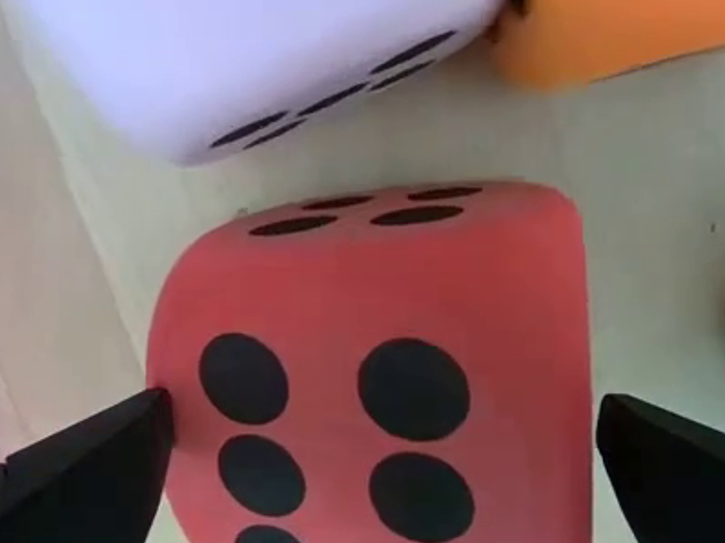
What would it take, sideways and vertically, for the arm to point at the red die seen at x=374, y=474 (cm)?
Left 0.2 centimeters and down 0.4 centimeters

